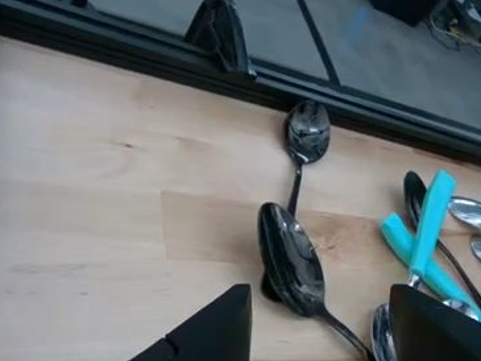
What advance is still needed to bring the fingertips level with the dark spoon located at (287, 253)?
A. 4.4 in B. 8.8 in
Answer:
A. 4.4 in
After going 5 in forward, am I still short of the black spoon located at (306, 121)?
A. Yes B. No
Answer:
A. Yes
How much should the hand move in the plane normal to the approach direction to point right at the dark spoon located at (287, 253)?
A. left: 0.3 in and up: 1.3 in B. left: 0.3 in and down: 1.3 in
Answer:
B. left: 0.3 in and down: 1.3 in
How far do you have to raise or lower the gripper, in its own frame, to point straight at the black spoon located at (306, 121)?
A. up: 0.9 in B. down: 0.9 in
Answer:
A. up: 0.9 in
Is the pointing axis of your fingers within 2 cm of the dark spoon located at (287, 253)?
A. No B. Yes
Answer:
A. No
